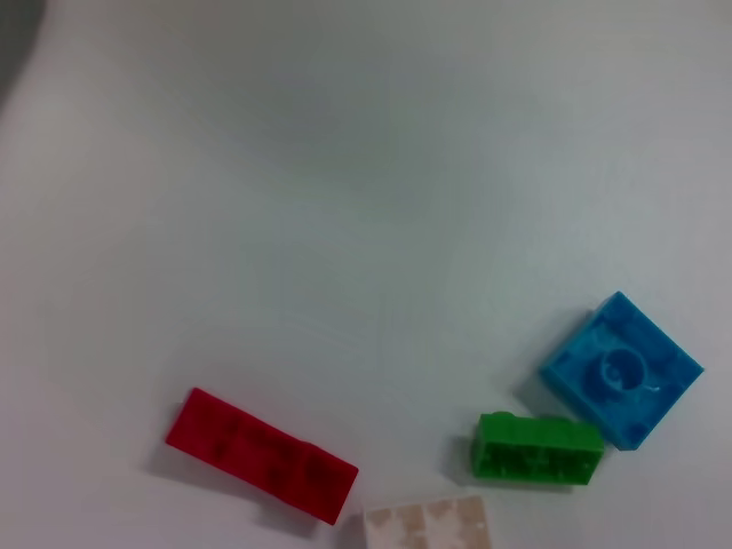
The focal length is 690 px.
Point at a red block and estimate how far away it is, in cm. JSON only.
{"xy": [261, 456], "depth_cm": 18.2}
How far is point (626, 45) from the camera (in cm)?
23.8
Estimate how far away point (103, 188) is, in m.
0.207
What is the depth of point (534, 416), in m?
0.198
